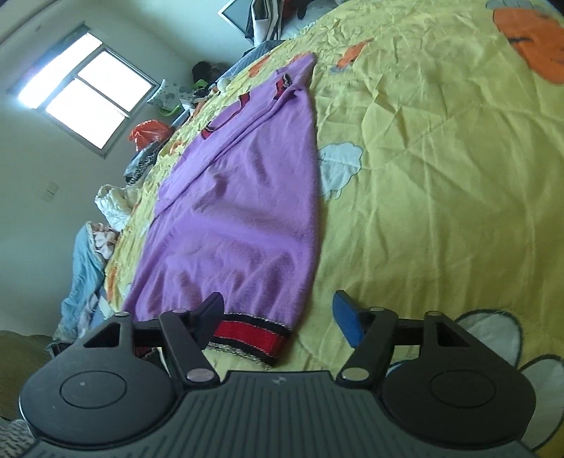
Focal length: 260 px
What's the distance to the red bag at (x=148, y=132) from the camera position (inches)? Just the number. 65.6
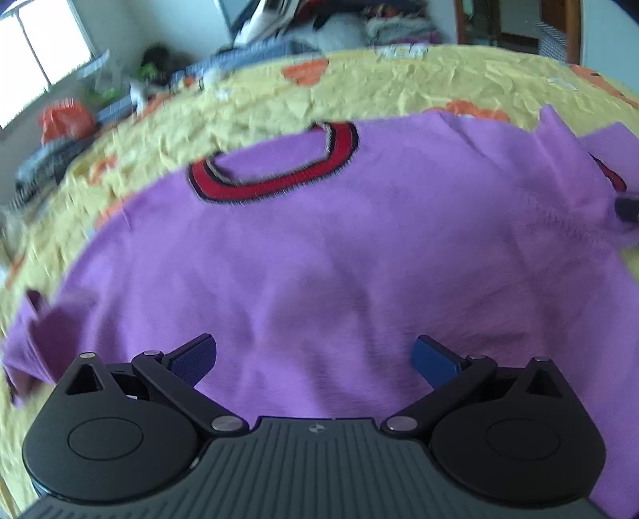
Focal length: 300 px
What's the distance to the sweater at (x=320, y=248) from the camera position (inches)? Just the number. 7.7
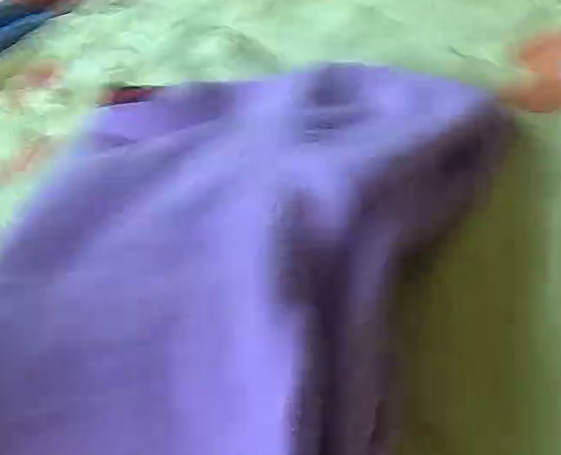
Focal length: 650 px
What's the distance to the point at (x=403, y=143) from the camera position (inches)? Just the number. 9.4
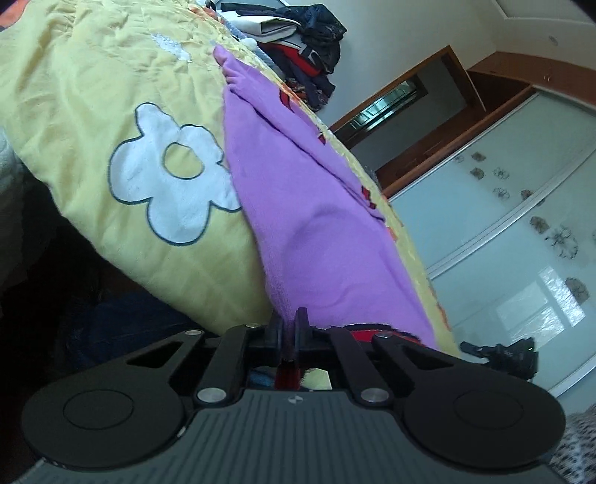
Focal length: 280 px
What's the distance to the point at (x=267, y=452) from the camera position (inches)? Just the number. 1.6
